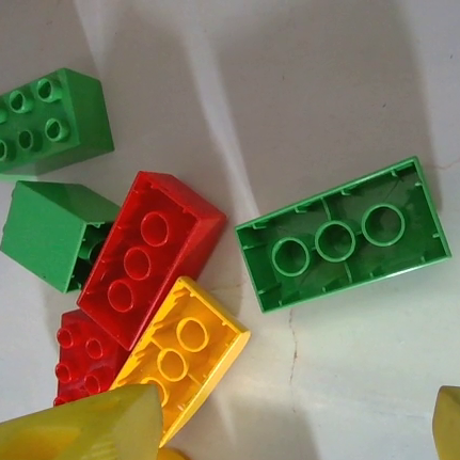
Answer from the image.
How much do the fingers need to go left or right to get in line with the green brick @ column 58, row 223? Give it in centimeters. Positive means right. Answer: -9.2
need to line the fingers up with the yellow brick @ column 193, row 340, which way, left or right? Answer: left
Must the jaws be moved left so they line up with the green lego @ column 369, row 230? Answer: no
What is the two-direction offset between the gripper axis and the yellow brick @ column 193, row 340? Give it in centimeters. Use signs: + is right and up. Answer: (-3.9, -2.7)
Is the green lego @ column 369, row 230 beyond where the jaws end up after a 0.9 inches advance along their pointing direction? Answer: yes
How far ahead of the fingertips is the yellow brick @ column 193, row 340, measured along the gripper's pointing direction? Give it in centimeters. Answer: 5.7
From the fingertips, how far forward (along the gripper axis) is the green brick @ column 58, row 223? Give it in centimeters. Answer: 7.8
